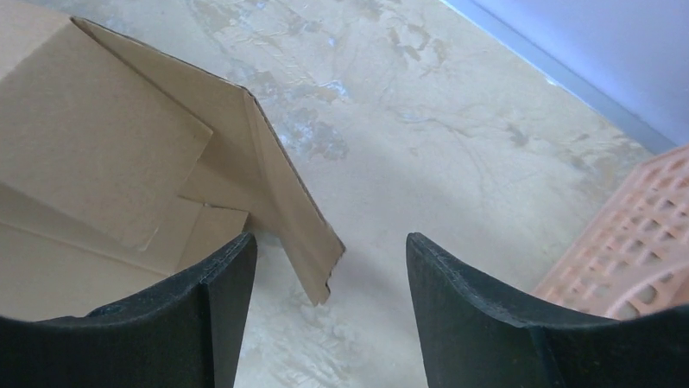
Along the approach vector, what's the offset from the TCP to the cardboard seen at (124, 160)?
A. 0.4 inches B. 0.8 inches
A
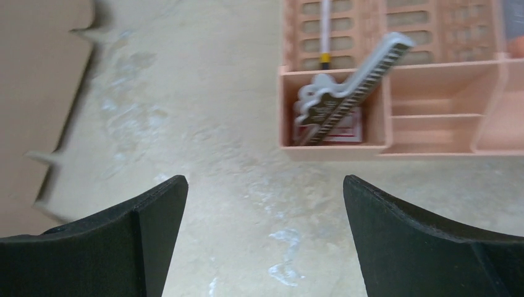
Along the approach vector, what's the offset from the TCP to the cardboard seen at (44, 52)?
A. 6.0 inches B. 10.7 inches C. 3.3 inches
B
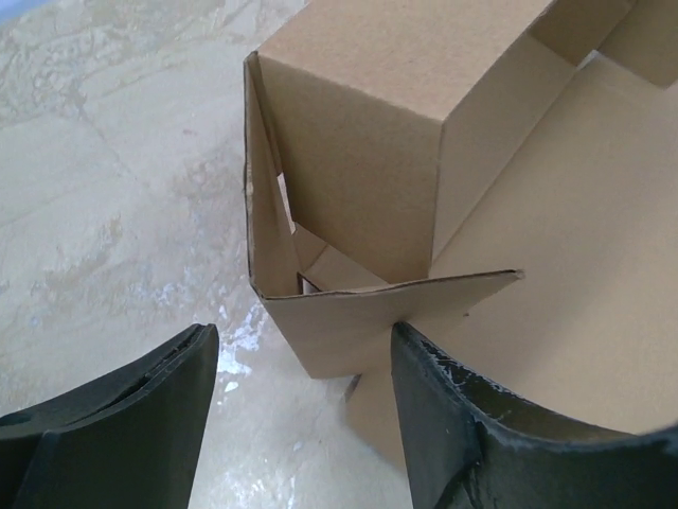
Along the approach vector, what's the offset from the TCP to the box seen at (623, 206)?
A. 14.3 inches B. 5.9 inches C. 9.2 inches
B
